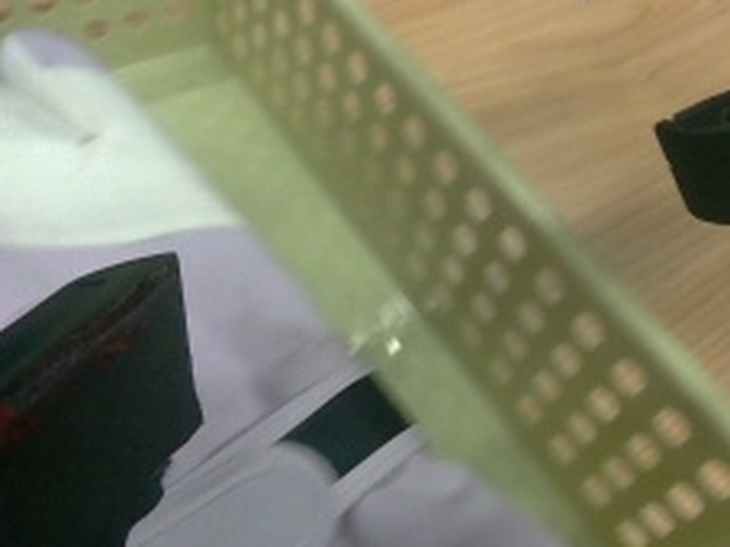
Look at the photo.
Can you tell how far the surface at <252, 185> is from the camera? I'd estimate 0.273 meters.
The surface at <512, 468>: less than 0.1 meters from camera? no
